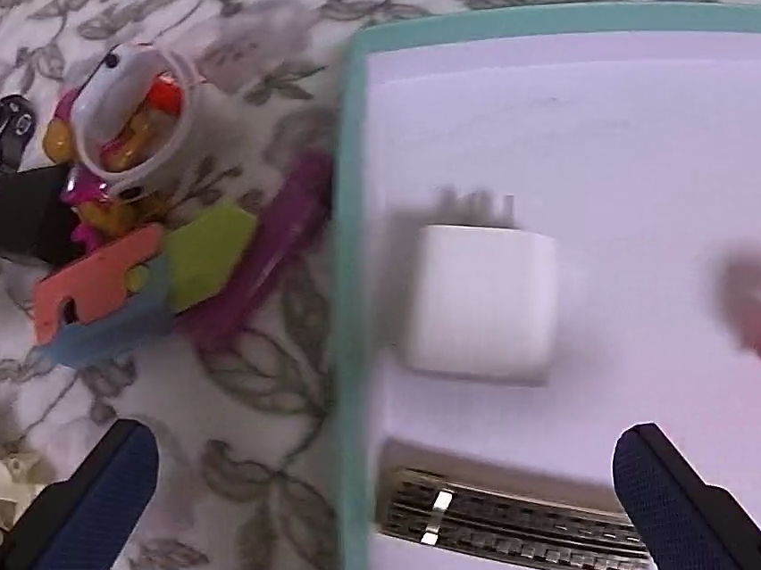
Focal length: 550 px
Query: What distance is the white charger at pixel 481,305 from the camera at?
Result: approx. 0.146 m
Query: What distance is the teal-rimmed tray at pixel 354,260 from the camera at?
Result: approx. 0.162 m
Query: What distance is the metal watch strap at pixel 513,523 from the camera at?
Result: approx. 0.137 m
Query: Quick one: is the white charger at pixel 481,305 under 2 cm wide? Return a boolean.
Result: false
